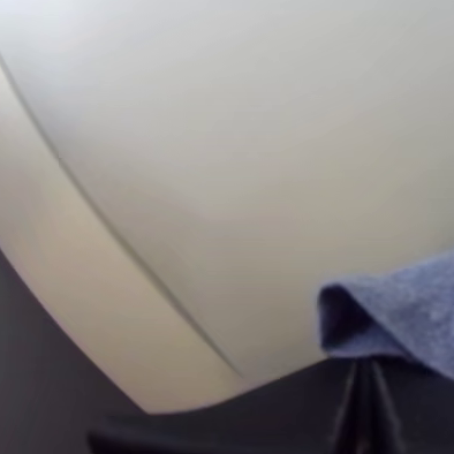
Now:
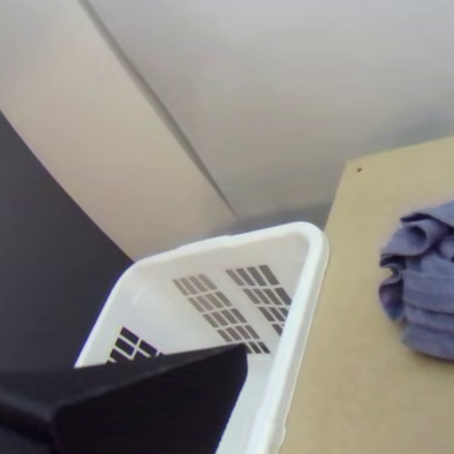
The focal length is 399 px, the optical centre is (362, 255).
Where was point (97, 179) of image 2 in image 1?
[114, 348]
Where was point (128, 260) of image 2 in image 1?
hidden
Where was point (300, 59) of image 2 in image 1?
[280, 227]
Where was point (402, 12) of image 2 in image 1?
[378, 155]
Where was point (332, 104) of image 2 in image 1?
[325, 273]
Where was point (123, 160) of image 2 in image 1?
[134, 333]
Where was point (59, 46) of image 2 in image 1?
[54, 215]
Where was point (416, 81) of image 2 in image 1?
[412, 234]
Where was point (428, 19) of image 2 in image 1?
[408, 157]
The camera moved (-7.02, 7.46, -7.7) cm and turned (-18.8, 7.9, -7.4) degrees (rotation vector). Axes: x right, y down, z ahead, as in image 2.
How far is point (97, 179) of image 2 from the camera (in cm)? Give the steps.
In image 1: (114, 348)
Lens distortion: too large to triangulate
Depth ≈ 87.2 cm
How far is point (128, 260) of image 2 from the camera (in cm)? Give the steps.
In image 1: hidden, so can't triangulate
Depth ≈ 114.3 cm
